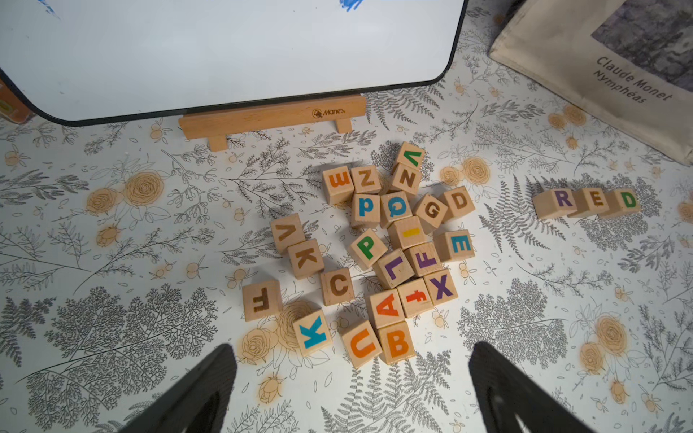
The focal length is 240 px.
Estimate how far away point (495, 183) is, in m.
0.335
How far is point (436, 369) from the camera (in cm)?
25.5
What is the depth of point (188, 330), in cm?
23.8
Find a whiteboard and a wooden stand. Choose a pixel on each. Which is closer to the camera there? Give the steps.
Whiteboard: pixel (99, 60), depth ≈ 20.6 cm
Wooden stand: pixel (213, 125), depth ≈ 24.6 cm
Depths: 20.6 < 24.6
Closer: whiteboard
